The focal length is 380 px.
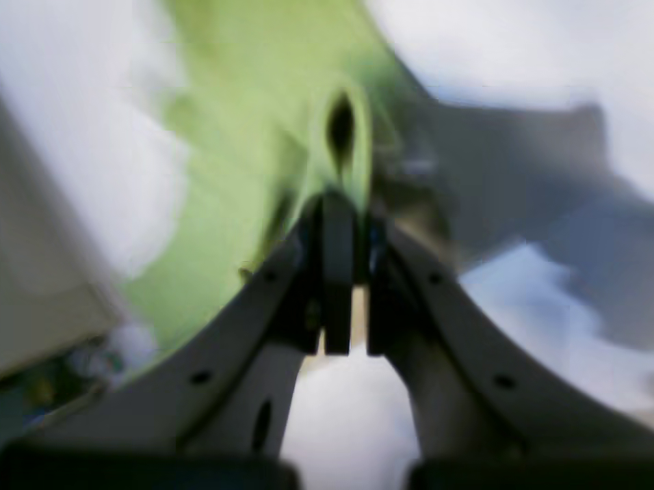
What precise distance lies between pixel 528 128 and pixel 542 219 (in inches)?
1.63

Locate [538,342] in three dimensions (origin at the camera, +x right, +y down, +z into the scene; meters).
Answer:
(0.109, 0.050, 0.186)

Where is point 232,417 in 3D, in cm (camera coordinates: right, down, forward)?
(-1.4, 2.7, 5.8)

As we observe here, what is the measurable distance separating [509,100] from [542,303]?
0.098m

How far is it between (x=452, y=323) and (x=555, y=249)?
129 millimetres

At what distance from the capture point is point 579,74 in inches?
5.40

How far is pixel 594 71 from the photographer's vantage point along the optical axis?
134mm

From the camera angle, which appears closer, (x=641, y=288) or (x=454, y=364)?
(x=454, y=364)

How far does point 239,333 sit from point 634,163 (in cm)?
15.8

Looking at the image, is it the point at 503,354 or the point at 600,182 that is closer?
the point at 503,354

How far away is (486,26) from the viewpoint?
15.3 centimetres

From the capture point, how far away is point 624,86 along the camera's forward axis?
129 mm

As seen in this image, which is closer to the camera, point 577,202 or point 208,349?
point 208,349

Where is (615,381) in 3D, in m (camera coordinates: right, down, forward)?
(0.137, 0.065, 0.168)

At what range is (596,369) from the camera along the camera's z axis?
17.2cm

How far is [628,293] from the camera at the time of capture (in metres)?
0.153

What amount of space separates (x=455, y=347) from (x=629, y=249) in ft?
0.445

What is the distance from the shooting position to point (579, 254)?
16.0 centimetres

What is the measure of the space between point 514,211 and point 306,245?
123 mm

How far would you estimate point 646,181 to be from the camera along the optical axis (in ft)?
0.446

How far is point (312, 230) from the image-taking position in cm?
9.9
